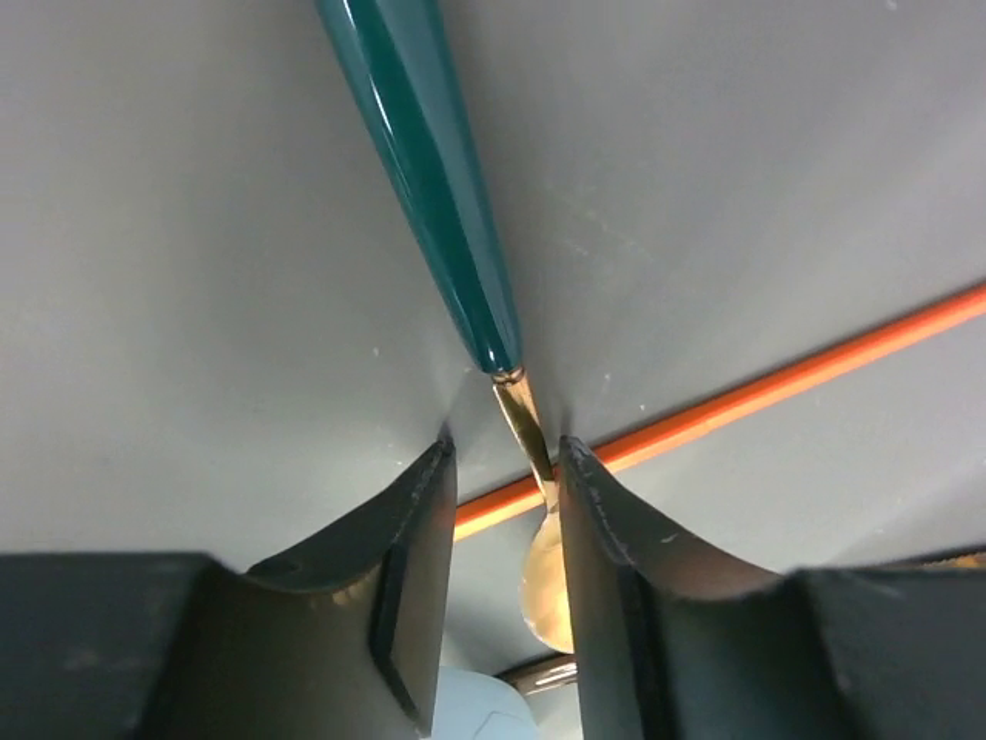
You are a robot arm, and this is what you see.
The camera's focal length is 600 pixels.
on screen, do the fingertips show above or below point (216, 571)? In the 2D image, the fingertips are above point (216, 571).
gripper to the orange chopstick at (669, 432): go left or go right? For the orange chopstick at (669, 432), it's right.
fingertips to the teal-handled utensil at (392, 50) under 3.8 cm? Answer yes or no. No
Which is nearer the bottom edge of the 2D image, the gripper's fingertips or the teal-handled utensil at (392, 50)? The gripper's fingertips are closer to the bottom edge than the teal-handled utensil at (392, 50).
